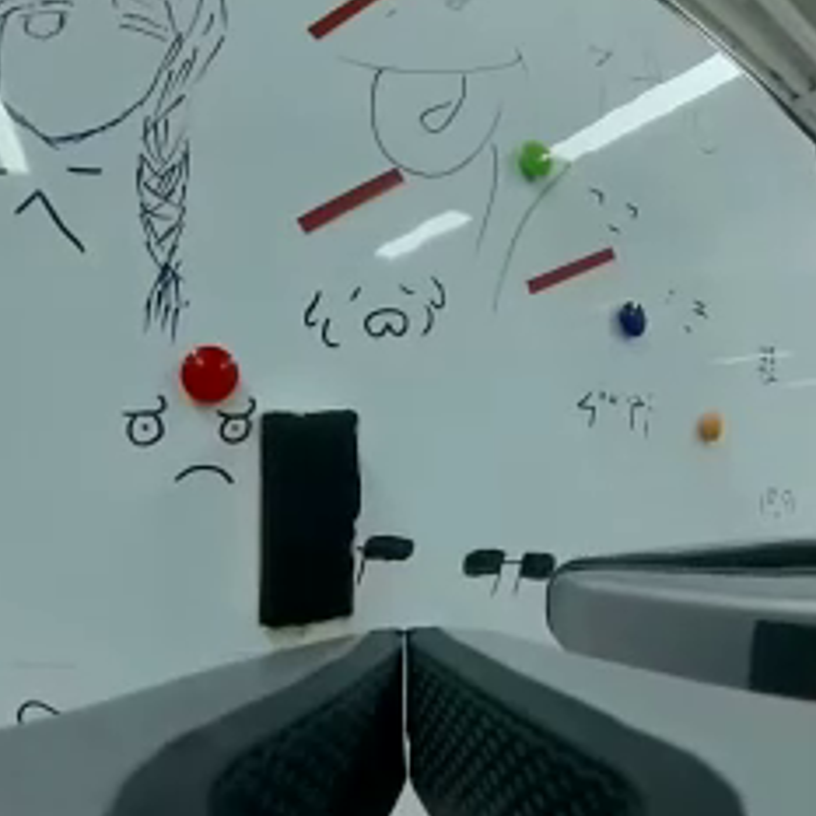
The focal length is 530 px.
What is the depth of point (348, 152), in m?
0.316
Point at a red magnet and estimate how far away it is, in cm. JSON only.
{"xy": [204, 376], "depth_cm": 25.9}
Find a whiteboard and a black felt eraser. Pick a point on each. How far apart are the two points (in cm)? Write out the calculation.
Whiteboard: at (134, 57), depth ≈ 26.0 cm
Black felt eraser: at (306, 576), depth ≈ 28.0 cm
Difference in the image plane ≈ 31.1 cm
Depth difference = 28.0 - 26.0 = 2.0 cm
Total distance = sqrt(difference in the image plane^2 + depth difference^2) = sqrt(31.1^2 + 2.0^2) = 31.2 cm
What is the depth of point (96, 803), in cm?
4.7
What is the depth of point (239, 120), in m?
0.286
